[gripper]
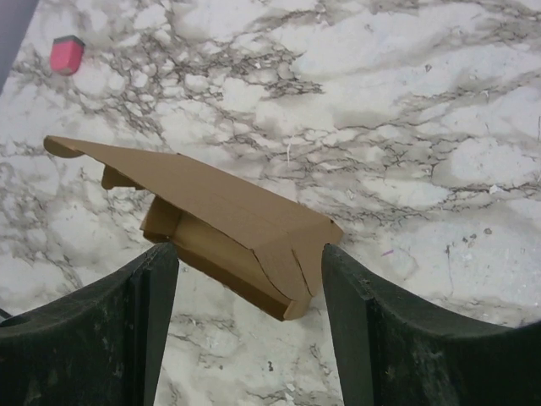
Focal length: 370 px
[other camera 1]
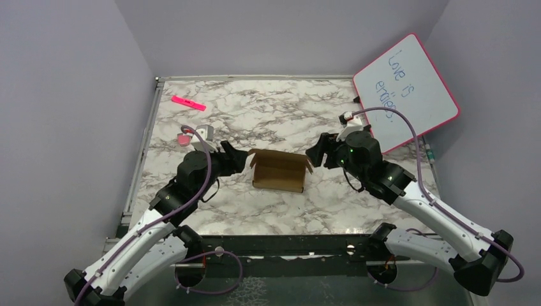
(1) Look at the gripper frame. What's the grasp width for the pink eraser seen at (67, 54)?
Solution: 0.049 m
